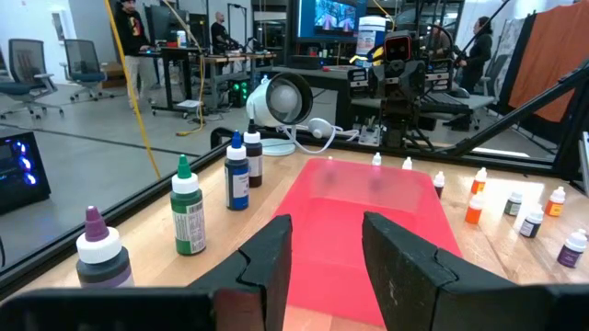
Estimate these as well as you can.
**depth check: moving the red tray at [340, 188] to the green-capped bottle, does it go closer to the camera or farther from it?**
closer

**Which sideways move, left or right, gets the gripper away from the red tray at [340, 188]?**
left

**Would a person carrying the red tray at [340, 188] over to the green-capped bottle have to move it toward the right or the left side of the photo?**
left

